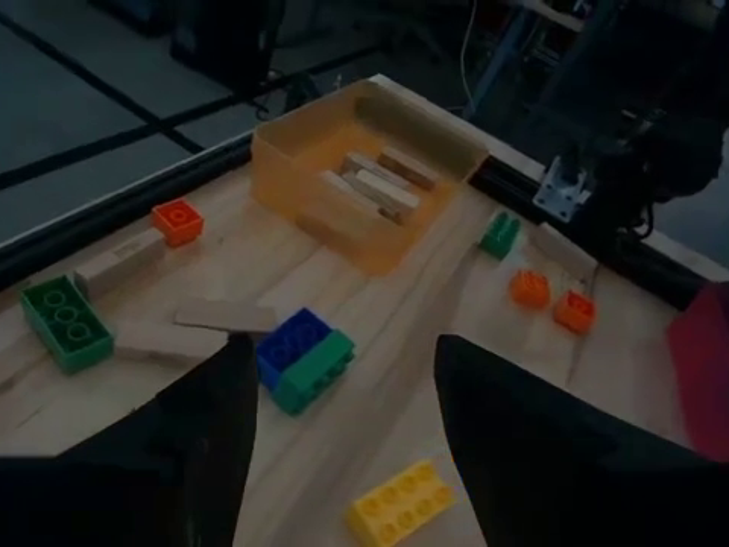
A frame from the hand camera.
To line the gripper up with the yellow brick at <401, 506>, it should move 0.046 m right and 0.178 m down.
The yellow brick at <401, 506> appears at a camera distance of 0.299 m.
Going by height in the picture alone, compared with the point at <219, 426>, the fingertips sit higher.
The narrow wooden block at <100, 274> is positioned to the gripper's left.
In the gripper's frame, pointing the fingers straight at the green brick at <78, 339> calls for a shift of 0.157 m left and 0.087 m down.
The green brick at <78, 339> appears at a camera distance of 0.310 m.
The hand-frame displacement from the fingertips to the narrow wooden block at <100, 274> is 0.159 m left, 0.061 m down and 0.232 m forward.
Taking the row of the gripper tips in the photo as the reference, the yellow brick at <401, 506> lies below it.
